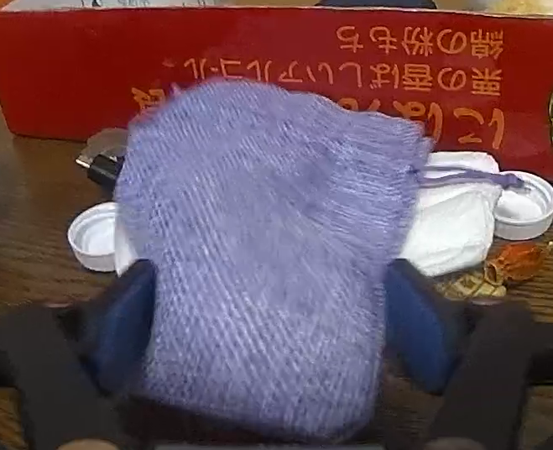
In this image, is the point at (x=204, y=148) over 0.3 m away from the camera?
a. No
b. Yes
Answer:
a
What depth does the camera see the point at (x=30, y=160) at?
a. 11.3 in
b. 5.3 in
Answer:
a
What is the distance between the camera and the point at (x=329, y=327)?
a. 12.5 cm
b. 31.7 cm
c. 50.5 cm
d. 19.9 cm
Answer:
a
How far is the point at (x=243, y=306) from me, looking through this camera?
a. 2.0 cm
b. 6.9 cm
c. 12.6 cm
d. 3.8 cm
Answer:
c
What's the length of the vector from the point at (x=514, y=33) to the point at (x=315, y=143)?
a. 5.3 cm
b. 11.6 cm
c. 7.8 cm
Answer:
c
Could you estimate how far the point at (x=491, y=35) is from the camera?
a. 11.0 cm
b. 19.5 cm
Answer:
b
